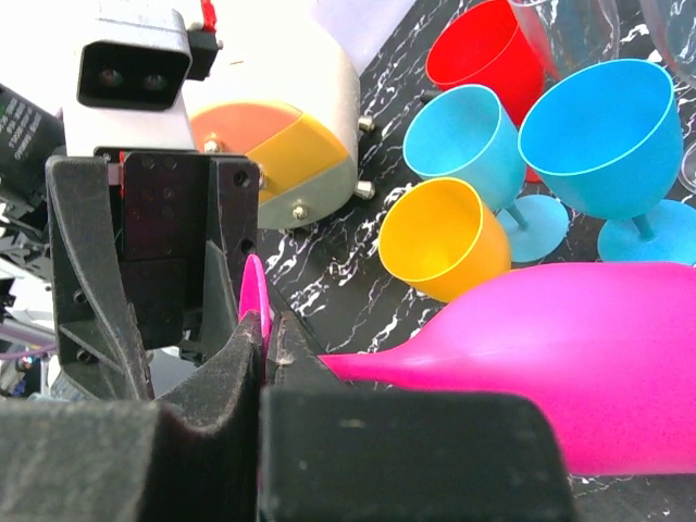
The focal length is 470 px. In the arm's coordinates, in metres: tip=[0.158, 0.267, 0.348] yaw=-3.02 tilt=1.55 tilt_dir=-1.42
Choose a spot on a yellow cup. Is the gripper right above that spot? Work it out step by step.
Yellow cup: pixel (445, 249)
Going straight down, the gripper lands at: (593, 490)
Gap right in the picture ≈ -0.022 m
Gap up in the picture ≈ 0.178 m
Picture right, in the arm's axes = (cos(yaw), sin(yaw)) = (cos(-3.02), sin(-3.02)) = (-0.993, -0.121)
Picture up, in the arm's axes = (-sin(yaw), cos(yaw)) = (0.121, -0.993)
Move = gap right × picture right + gap up × picture up = -0.022 × (-0.993, -0.121) + 0.178 × (0.121, -0.993) = (0.043, -0.174) m
New position = tip + move = (0.158, 0.267) + (0.043, -0.174) = (0.201, 0.093) m
Distance to move = √(0.043² + (-0.174)²) = 0.179 m
Lined up (within 0.02 m)? 0.179 ≥ 0.02, so no
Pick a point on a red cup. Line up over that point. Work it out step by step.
Red cup: pixel (458, 60)
Going straight down, the gripper lands at: (593, 490)
Gap right in the picture ≈ 0.054 m (as if seen from straight overhead; perspective puts the point's pixel left of the landing spot)
Gap up in the picture ≈ 0.334 m
Picture right, in the arm's axes = (cos(yaw), sin(yaw)) = (cos(-3.02), sin(-3.02)) = (-0.993, -0.121)
Picture up, in the arm's axes = (-sin(yaw), cos(yaw)) = (0.121, -0.993)
Move = gap right × picture right + gap up × picture up = 0.054 × (-0.993, -0.121) + 0.334 × (0.121, -0.993) = (-0.013, -0.338) m
New position = tip + move = (0.158, 0.267) + (-0.013, -0.338) = (0.145, -0.071) m
Distance to move = √((-0.013)² + (-0.338)²) = 0.338 m
Lined up before moving (within 0.02 m)? 0.338 ≥ 0.02, so no
